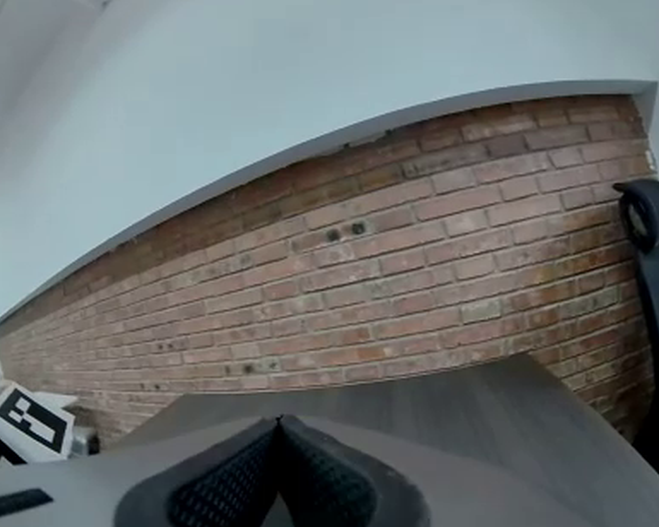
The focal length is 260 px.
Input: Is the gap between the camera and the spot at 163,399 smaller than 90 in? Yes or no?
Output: Yes.
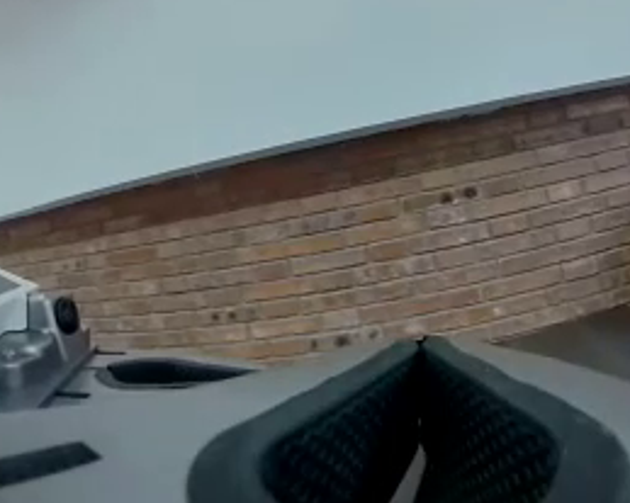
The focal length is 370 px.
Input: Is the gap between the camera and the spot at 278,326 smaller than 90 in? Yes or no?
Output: Yes.
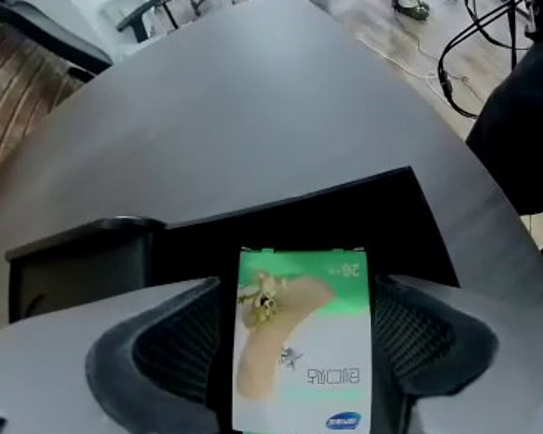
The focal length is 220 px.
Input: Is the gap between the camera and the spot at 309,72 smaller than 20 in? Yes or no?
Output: Yes.
